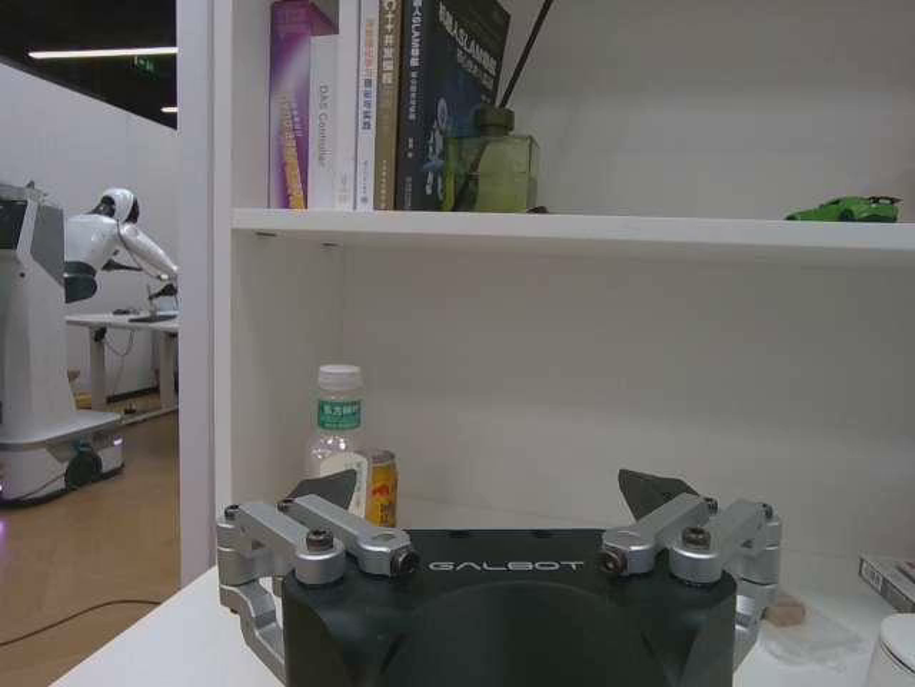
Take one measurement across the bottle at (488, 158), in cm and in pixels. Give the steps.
Actual size ~ 9.4 cm
Edge pixels: (446, 156), (538, 161)
Size in the image = sqrt((538 - 446)**2 + (161 - 156)**2) = 92 px
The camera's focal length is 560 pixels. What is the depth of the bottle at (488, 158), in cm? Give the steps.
Distance = focal length * actual size / size in the image = 560 * 9.4 / 92 = 57.2 cm
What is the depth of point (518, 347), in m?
0.701
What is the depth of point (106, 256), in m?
2.777
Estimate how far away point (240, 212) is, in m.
0.506
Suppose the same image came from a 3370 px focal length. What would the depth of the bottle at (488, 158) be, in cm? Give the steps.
Distance = focal length * actual size / size in the image = 3370 * 9.4 / 92 = 344.3 cm
